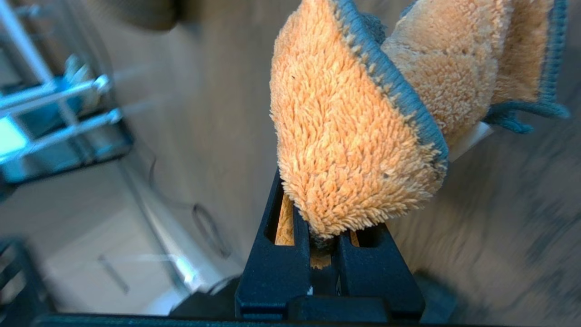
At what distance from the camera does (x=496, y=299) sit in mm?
287

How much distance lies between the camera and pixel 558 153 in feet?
0.615

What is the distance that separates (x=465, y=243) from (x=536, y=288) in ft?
0.198

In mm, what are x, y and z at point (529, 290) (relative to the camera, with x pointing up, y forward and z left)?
(-108, 255, -207)

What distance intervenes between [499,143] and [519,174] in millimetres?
27

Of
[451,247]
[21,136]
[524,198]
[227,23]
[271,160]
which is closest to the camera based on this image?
[524,198]

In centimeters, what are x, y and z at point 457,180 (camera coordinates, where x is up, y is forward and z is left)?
(-1.3, 25.4, -14.4)

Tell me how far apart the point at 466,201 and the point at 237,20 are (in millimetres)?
330

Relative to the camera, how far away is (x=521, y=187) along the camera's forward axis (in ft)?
0.710

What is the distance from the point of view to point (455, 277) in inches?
12.40

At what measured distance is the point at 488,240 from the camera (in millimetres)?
262

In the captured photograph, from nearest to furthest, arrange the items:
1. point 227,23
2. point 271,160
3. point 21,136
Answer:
1. point 227,23
2. point 271,160
3. point 21,136

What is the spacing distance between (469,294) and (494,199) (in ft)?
0.445

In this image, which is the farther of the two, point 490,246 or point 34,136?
point 34,136

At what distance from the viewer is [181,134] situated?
2.529 feet

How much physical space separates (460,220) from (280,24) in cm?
27.3

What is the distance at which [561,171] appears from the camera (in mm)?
192

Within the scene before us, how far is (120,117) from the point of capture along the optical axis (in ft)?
4.236

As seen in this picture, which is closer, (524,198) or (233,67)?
(524,198)

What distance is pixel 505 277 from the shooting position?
0.267 m

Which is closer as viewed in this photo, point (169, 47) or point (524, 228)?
point (524, 228)

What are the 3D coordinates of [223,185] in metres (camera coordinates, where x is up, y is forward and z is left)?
(-0.045, 0.711, 0.164)

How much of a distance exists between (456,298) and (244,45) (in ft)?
1.310
